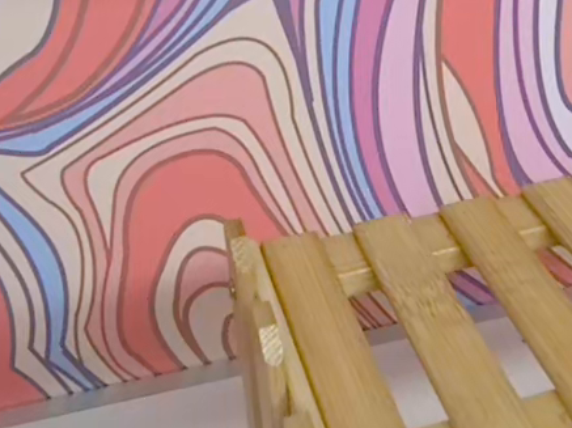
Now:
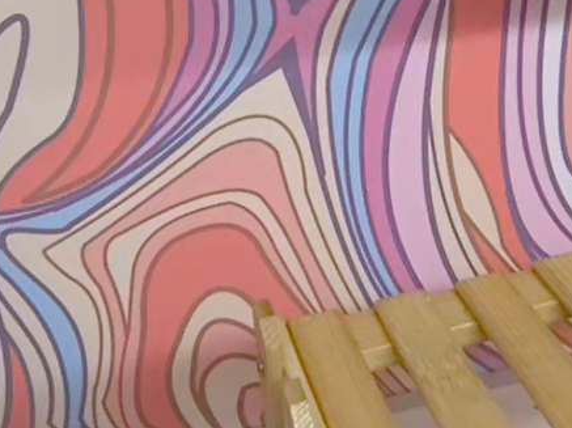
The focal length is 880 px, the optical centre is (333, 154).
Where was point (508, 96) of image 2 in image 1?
[503, 23]
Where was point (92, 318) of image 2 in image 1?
[72, 244]
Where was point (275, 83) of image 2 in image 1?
[261, 4]
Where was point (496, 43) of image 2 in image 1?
out of view
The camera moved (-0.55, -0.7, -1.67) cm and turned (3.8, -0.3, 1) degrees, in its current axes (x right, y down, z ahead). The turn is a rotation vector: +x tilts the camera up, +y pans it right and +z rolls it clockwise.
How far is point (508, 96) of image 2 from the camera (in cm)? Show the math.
Same point in image 1: (503, 23)
Lens distortion: small, but non-square pixels can throw off triangulation
Depth by eye: about 63.4 cm
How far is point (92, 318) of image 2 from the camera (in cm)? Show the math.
Same point in image 1: (72, 244)
Lens distortion: small, but non-square pixels can throw off triangulation
Depth by eye: about 60.6 cm
